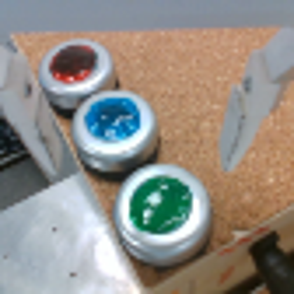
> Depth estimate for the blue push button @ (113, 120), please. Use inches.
11.0
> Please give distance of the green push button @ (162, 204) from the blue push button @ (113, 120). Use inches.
3.1
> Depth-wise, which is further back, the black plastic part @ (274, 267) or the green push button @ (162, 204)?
black plastic part
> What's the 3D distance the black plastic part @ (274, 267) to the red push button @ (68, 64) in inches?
9.7
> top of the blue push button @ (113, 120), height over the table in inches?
1.8
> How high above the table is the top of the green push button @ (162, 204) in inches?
1.6
